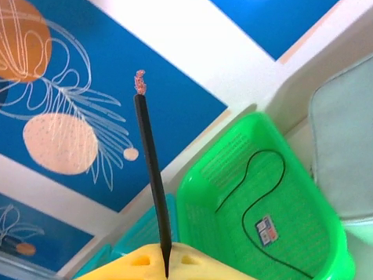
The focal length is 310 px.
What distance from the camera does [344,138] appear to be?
1.412 feet

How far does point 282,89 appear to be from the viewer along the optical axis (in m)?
0.632

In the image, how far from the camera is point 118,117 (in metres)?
0.646

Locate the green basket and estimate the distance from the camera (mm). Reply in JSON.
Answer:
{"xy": [322, 278], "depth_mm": 337}

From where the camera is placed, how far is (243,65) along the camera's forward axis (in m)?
0.598

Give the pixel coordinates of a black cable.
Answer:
[152, 175]

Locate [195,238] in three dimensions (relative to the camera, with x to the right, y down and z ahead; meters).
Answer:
(0.017, 0.189, 0.591)

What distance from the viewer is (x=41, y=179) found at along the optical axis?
734 mm

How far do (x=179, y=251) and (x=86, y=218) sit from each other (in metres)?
0.808

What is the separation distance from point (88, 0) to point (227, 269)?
541 mm

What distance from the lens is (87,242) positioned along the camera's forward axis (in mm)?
882

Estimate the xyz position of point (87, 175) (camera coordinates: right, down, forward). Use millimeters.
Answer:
(-243, 88, 735)

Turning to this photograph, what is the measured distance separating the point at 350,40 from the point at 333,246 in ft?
1.320

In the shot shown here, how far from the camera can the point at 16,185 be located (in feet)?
2.421

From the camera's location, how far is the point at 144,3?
52.2cm

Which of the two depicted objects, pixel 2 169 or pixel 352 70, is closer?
pixel 352 70

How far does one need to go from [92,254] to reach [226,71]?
67.8 cm

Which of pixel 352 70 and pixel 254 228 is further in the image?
pixel 254 228

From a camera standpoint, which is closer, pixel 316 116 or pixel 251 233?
pixel 316 116
